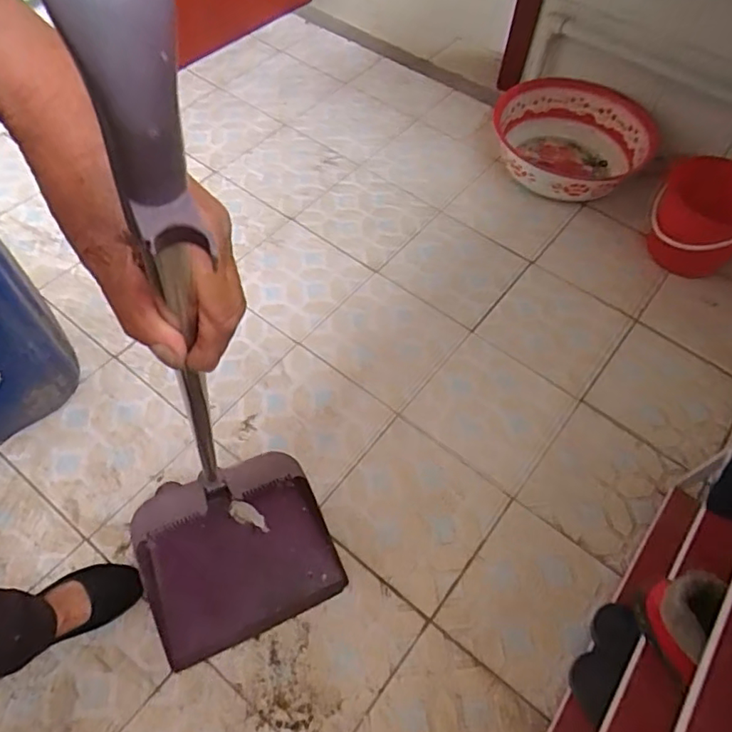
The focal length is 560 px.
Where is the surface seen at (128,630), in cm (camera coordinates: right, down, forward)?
(-35.4, 39.4, 82.9)

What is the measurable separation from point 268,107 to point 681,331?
1.157m

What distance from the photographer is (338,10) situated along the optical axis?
1.817 metres

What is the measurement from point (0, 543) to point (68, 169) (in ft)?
2.859

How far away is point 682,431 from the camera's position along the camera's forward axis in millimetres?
1035

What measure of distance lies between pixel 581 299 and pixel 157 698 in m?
1.048

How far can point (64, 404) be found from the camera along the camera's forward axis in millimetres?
1017

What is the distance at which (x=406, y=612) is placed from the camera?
85.8 cm

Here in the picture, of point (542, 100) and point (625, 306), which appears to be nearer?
point (625, 306)

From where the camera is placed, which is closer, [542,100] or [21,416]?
[21,416]

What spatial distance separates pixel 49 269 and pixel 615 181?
4.133 ft

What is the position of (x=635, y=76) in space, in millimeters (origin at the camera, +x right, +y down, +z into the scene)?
(673, -723, 1390)

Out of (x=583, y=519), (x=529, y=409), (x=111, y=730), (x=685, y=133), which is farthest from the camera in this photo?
(x=685, y=133)

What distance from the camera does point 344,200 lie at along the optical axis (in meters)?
1.327

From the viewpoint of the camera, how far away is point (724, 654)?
50.9cm

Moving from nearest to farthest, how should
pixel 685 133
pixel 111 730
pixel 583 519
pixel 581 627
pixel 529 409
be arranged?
pixel 111 730 < pixel 581 627 < pixel 583 519 < pixel 529 409 < pixel 685 133

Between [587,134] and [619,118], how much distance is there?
80mm

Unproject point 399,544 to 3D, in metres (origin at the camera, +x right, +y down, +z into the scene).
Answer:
(0.054, 0.290, 0.906)

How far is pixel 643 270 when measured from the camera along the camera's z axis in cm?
122.5

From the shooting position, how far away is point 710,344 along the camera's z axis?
3.717 ft

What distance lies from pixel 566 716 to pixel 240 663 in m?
0.458

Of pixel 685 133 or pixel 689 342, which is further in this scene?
pixel 685 133

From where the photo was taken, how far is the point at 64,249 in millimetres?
1212
